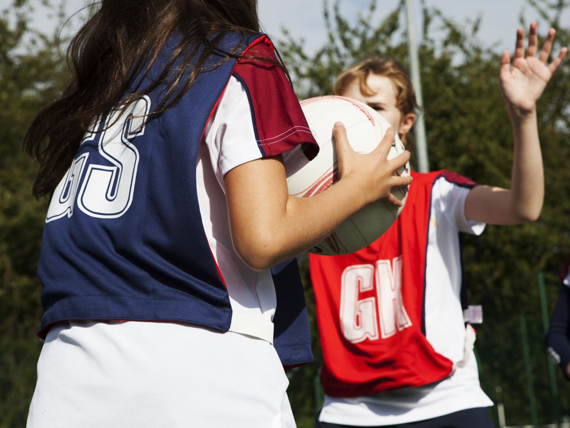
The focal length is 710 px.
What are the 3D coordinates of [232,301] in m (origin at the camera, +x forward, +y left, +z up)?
(1.72, 0.13, -0.21)

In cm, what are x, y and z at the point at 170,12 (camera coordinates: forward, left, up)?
(191, 31, 54)

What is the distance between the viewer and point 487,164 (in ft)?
45.3

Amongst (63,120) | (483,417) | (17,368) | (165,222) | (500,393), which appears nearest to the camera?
(165,222)

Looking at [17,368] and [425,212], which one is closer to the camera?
[425,212]

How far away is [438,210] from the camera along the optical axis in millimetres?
3400

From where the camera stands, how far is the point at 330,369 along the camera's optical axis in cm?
324

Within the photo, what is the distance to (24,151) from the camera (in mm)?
2494

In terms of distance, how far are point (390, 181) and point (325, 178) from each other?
22cm

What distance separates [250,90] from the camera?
172 centimetres

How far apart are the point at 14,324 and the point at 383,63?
12.9 metres

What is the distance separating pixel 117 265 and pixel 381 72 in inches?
95.0

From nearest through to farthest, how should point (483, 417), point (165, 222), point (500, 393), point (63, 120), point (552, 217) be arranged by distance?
point (165, 222) → point (63, 120) → point (483, 417) → point (500, 393) → point (552, 217)

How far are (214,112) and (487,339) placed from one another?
8146 millimetres

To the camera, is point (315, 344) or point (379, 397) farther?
point (315, 344)

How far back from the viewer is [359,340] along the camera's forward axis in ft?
10.5

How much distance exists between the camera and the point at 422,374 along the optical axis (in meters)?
3.09

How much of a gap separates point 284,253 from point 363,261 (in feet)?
5.54

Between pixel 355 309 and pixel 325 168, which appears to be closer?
pixel 325 168

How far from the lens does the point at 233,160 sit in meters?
1.64

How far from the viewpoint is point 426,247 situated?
10.7ft

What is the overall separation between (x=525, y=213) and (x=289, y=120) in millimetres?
1765

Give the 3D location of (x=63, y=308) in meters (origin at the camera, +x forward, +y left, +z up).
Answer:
(1.69, 0.52, -0.22)
